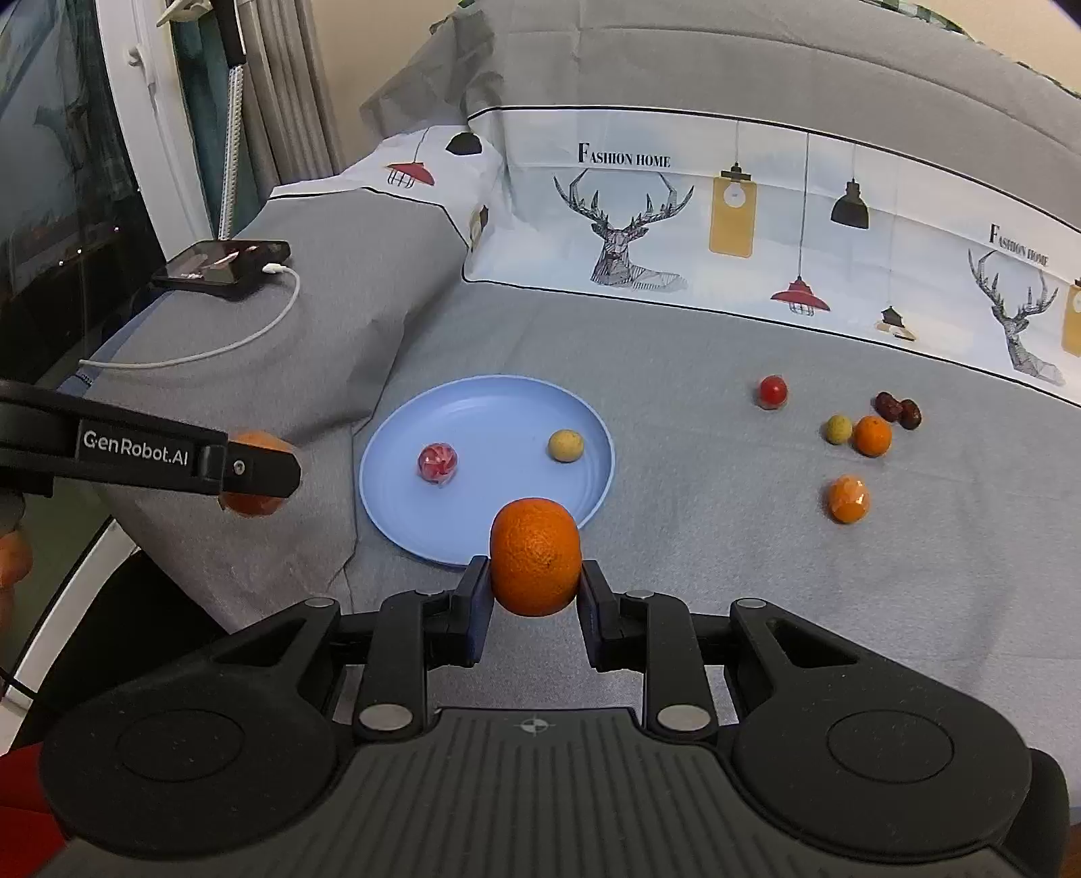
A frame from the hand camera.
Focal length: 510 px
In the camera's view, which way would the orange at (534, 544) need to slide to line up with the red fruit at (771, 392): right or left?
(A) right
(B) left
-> (A)
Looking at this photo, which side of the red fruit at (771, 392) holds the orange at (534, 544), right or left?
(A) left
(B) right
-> (A)
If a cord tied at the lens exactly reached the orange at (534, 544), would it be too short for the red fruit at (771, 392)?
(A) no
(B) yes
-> (B)
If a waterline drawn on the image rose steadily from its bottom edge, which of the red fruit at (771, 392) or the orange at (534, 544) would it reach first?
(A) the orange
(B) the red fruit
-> (A)
